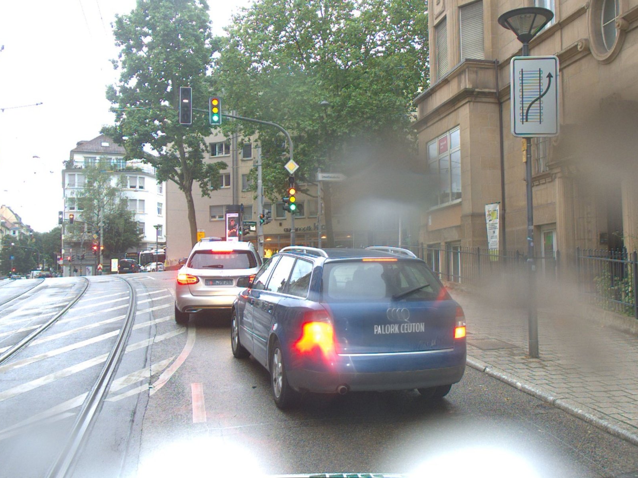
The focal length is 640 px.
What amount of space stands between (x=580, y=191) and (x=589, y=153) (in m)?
1.42

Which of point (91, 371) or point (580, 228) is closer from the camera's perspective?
point (91, 371)

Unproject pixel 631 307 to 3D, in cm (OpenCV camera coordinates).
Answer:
(511, 107, 1047)

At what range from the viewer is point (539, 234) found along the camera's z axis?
54.0 ft

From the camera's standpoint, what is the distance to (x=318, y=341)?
528 cm

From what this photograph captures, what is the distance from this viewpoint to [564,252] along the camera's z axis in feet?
46.6

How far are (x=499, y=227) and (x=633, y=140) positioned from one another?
210 inches

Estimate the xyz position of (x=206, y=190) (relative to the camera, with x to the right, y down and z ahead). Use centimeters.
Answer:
(-921, -380, 5285)

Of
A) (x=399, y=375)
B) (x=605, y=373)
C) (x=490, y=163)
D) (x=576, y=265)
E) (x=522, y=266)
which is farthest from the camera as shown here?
(x=490, y=163)

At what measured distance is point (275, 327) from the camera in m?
6.29

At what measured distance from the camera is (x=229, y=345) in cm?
947

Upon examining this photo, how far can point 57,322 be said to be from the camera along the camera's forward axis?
12226mm

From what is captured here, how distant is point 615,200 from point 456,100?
609 centimetres

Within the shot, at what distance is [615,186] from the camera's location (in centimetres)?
1409

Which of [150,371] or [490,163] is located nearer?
[150,371]

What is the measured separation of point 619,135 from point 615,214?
1840 millimetres

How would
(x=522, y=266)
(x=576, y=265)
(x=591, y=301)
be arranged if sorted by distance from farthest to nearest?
1. (x=522, y=266)
2. (x=576, y=265)
3. (x=591, y=301)

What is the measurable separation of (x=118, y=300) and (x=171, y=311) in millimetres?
3266

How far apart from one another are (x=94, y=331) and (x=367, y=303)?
707cm

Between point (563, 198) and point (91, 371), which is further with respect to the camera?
point (563, 198)

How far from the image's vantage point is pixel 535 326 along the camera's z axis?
10.6 m

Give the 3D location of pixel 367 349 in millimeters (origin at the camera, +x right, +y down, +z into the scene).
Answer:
(398, 877, 5329)

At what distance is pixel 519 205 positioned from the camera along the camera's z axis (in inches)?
686
